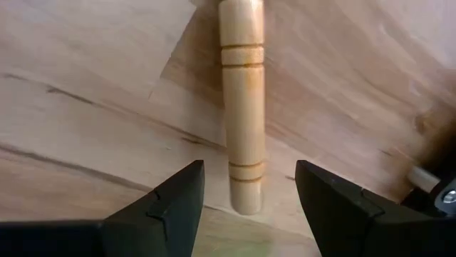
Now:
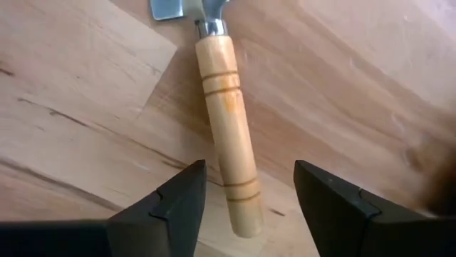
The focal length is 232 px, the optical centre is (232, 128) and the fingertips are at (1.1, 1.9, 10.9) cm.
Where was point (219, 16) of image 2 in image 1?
out of view
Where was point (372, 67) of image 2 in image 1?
[401, 31]
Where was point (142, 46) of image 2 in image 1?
[154, 6]
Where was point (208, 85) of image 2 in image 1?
[228, 56]
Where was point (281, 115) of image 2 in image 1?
[302, 84]
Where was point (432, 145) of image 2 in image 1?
[439, 110]
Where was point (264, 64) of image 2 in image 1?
[292, 29]
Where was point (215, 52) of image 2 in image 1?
[242, 18]
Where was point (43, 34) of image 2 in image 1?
out of view
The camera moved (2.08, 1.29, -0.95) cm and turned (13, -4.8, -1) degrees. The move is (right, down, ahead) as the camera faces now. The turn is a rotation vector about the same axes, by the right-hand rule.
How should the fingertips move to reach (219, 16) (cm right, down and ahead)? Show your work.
Same point in image 1: out of view, so can't triangulate
Depth by eye ≈ 10.1 cm
Right of the camera = (x - centre x) · depth / focal length = (219 - 232) · 10.1 / 232 = -0.6 cm
Down from the camera = (y - centre y) · depth / focal length = (16 - 128) · 10.1 / 232 = -4.9 cm
From the fingertips = (right, down, depth) - fingertips = (-0.6, -4.9, 10.1) - (1.1, 1.9, 10.9) = (-1.7, -6.8, -0.8) cm
Between the fingers? no
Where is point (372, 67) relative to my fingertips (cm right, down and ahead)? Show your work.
Same point in image 1: (401, 31)
Lens distortion: small
Without the rotation = (401, 31) rotated by (-13, 4.8, 1) degrees = (421, 87)
Parallax in x = 421 - 372 = 49 px
Pixels from centre = 421 - 232 = 189 px
Depth = (focal length · move right - pixels from centre · move ahead) / parallax = (232 · 2.08 - 189 · (-0.95)) / 49 = (482.56 - (-179.55)) / 49 = 662.11 / 49 = 13.5 cm
Right of the camera = (x - centre x) · depth / focal length = (372 - 232) · 13.5 / 232 = 8.1 cm
Down from the camera = (y - centre y) · depth / focal length = (67 - 128) · 13.5 / 232 = -3.5 cm
From the fingertips = (right, down, depth) - fingertips = (8.1, -3.5, 13.5) - (1.1, 1.9, 10.9) = (7.0, -5.4, 2.6) cm
Between the fingers? no
